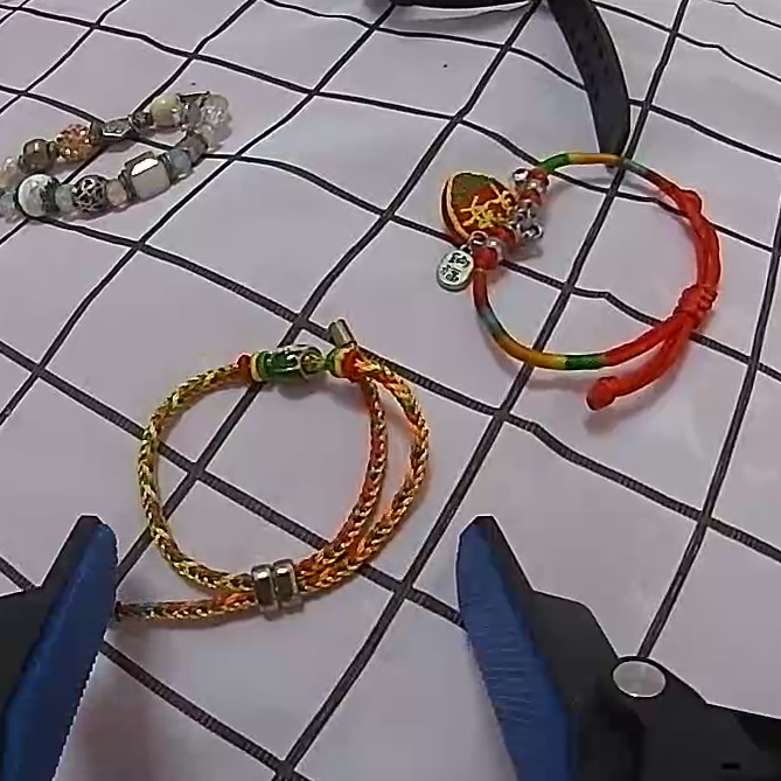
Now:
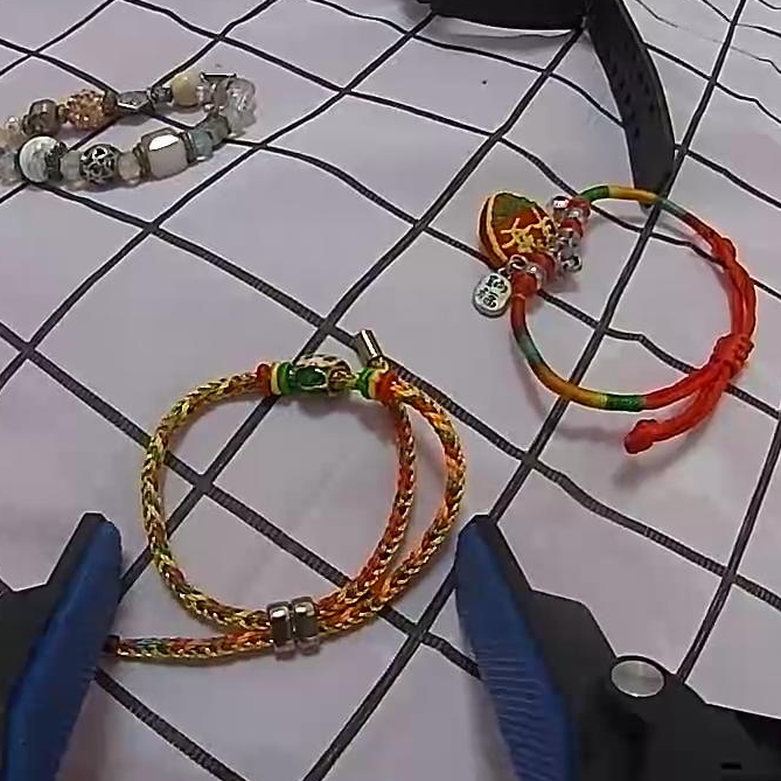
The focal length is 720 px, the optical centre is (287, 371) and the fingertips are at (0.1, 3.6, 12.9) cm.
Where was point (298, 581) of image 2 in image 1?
[283, 548]
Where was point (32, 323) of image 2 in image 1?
[40, 346]
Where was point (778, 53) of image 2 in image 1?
out of view
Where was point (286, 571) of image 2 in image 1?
[274, 541]
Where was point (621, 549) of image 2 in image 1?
[595, 498]
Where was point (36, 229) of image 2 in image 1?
[38, 259]
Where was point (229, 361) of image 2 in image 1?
[213, 358]
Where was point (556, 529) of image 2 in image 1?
[533, 482]
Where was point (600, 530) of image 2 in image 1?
[574, 479]
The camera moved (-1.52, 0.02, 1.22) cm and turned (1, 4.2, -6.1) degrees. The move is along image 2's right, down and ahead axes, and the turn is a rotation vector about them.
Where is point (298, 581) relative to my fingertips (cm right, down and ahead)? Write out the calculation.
Match in image 1: (283, 548)
Lens distortion: small
Without the rotation = (283, 548) rotated by (-1, -4.2, 6.1) degrees = (210, 558)
Shift in x = 210 - 298 = -88 px
Pixels from centre = 210 - 287 = -77 px
Depth = (focal length · move right - pixels from centre · move ahead) / shift = (720 · (-1.52) - (-77) · 1.22) / (-88) = (-1094.4 - (-93.94)) / (-88) = -1000.46 / (-88) = 11.4 cm
Right of the camera = (x - centre x) · depth / focal length = (298 - 287) · 11.4 / 720 = 0.2 cm
Down from the camera = (y - centre y) · depth / focal length = (581 - 371) · 11.4 / 720 = 3.3 cm
Offset = (right, down, depth) - fingertips = (0.2, 3.3, 11.4) - (0.1, 3.6, 12.9) = (0.1, -0.3, -1.5) cm
Between the fingers? yes
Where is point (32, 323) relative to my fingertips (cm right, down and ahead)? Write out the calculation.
Match in image 1: (40, 346)
Lens distortion: small
Without the rotation = (40, 346) rotated by (-1, -4.2, 6.1) degrees = (-17, 328)
Shift in x = -17 - 32 = -49 px
Pixels from centre = -17 - 287 = -304 px
Depth = (focal length · move right - pixels from centre · move ahead) / shift = (720 · (-1.52) - (-304) · 1.22) / (-49) = (-1094.4 - (-370.88)) / (-49) = -723.52 / (-49) = 14.8 cm
Right of the camera ≈ -5.5 cm
Down from the camera ≈ -1.0 cm
Offset = (right, down, depth) - fingertips = (-5.5, -1.0, 14.8) - (0.1, 3.6, 12.9) = (-5.6, -4.6, 1.9) cm
Between the fingers? no
